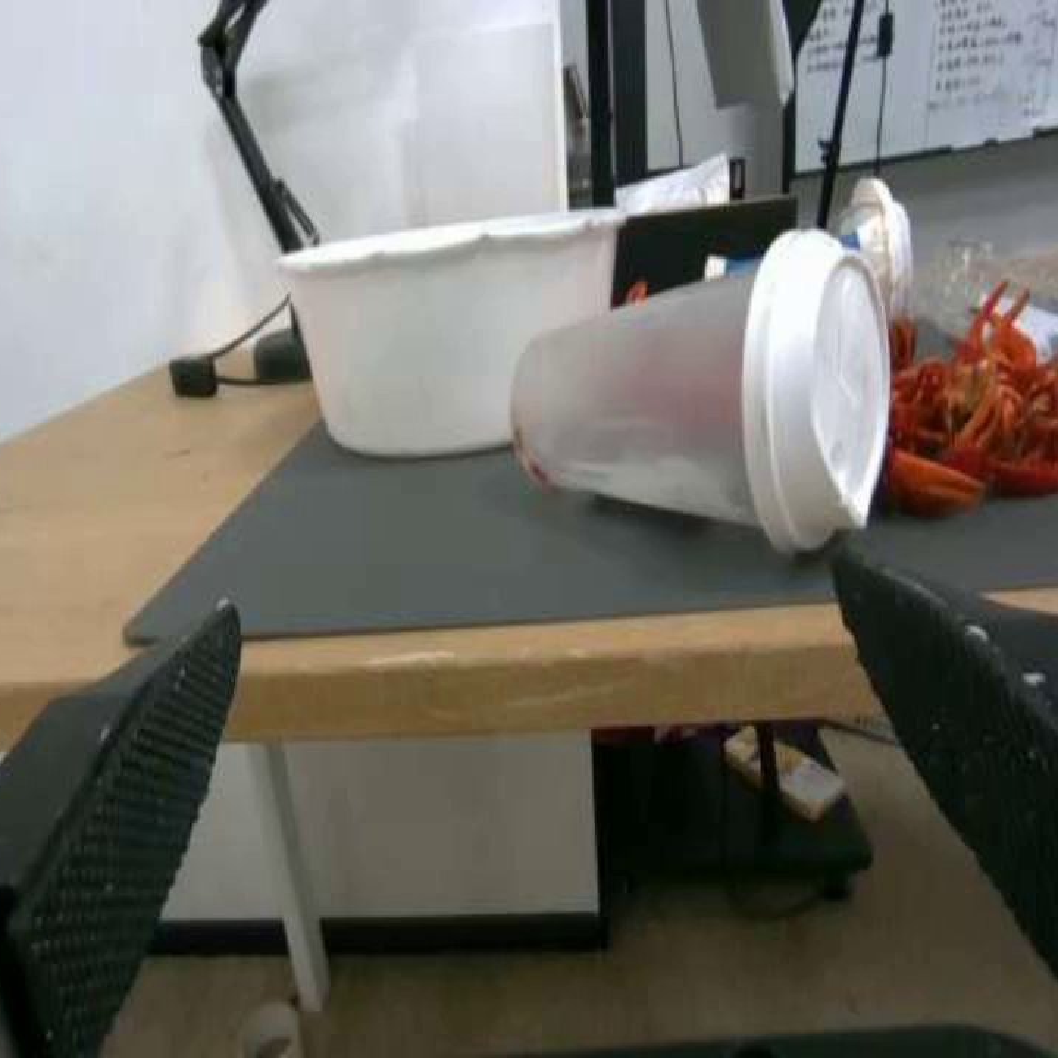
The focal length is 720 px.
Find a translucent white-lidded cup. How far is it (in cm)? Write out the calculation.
Location: (679, 412)
Endpoints: (570, 326), (889, 416)
Size in the image = sqrt((889 - 570)^2 + (416 - 326)^2) = 331 px
Real size ≈ 13.2 cm
Distance from the camera = focal length * real size / size in the image = 720 * 13.2 / 331 = 28.7 cm
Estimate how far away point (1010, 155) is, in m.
2.44
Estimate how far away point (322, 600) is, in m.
0.29
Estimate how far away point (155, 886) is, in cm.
9.1
